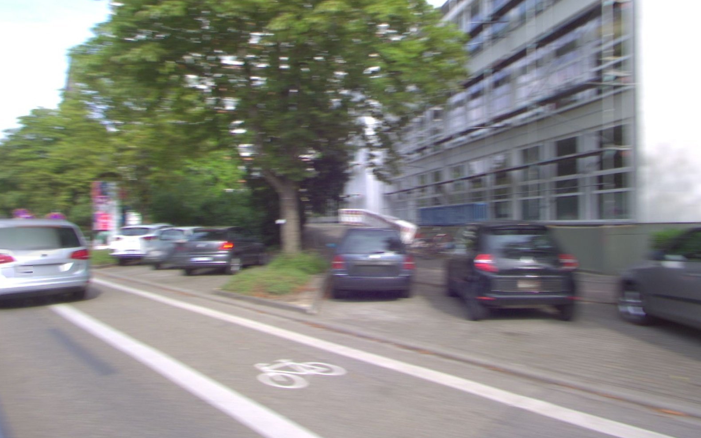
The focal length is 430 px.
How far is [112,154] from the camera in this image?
69.3 ft

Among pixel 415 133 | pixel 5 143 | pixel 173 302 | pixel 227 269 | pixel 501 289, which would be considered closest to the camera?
pixel 501 289

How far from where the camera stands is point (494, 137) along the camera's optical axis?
18.3 m

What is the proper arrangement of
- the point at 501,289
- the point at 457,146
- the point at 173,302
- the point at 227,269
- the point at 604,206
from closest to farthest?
the point at 501,289, the point at 173,302, the point at 604,206, the point at 227,269, the point at 457,146

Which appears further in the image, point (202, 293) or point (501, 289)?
point (202, 293)

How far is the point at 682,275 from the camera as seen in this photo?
208 inches

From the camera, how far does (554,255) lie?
20.8 ft

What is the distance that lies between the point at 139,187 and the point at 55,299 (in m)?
13.9

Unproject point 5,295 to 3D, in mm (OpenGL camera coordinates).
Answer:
(-6215, -1341, -8167)

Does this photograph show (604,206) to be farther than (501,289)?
Yes

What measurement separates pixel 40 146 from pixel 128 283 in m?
29.8

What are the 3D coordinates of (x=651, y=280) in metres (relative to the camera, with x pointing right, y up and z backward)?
(4.18, -0.83, -5.81)

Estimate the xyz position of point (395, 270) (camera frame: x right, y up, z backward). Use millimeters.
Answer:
(842, -931, -8065)

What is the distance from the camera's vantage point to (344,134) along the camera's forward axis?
17045mm

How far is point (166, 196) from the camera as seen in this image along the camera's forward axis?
91.2 feet

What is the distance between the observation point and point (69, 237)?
28.9ft

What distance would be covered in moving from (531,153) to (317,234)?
40.8 feet

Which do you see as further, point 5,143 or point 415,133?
point 5,143

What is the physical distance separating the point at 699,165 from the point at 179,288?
48.6 feet

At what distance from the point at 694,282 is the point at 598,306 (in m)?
2.93

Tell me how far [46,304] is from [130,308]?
1.88 m

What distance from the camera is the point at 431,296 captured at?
355 inches

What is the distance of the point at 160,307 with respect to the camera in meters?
8.49
